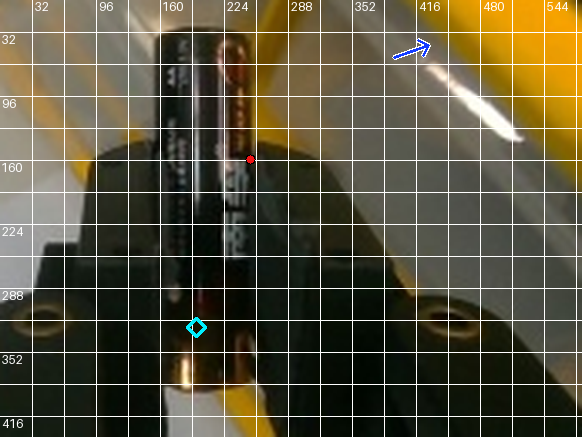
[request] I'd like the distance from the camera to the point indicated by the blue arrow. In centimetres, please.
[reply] 13.5 centimetres
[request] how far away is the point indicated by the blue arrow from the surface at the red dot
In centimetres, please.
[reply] 4.7 centimetres
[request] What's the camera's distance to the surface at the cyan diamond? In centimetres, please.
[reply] 9.9 centimetres
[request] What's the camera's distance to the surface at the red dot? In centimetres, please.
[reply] 10.7 centimetres
